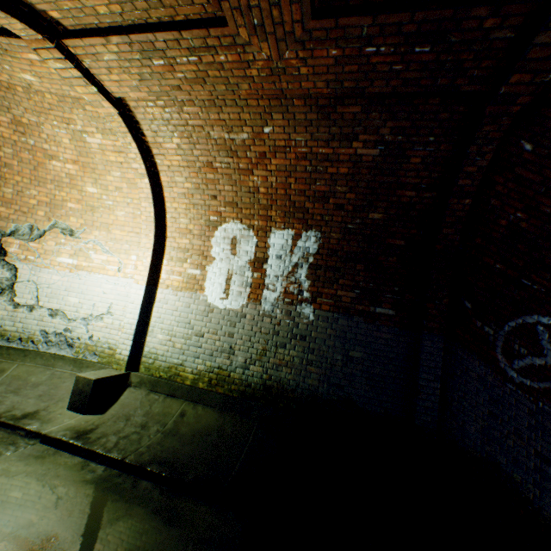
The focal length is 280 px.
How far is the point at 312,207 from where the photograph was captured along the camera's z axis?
14.7 ft

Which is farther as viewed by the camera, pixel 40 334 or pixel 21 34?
pixel 40 334

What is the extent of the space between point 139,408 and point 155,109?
4.62 metres

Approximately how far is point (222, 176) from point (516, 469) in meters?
6.00

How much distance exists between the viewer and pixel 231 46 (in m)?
2.86

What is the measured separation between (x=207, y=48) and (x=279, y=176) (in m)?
1.86

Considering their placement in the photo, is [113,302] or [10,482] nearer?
[10,482]

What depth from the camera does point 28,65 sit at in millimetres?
3588

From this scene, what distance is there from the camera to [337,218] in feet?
14.6

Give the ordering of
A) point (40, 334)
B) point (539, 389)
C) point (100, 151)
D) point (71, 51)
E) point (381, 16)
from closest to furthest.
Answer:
point (381, 16), point (71, 51), point (539, 389), point (100, 151), point (40, 334)

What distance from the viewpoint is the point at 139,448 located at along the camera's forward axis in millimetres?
3584

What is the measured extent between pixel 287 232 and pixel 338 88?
2178 millimetres

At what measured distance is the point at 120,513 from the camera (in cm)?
265

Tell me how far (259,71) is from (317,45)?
0.71m

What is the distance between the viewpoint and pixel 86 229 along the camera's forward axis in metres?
5.56

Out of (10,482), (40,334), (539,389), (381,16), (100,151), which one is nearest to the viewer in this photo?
(381,16)

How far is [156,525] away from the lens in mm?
2580

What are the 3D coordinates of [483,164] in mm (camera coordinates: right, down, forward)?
(2547, -1366, 3375)

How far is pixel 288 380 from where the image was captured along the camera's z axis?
177 inches

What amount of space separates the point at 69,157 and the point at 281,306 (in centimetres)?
474

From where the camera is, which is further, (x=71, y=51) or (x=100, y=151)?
(x=100, y=151)

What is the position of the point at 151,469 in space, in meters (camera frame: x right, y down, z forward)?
(-1.45, 2.27, 3.21)

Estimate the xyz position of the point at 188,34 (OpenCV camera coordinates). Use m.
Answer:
(-0.89, -2.46, 2.81)
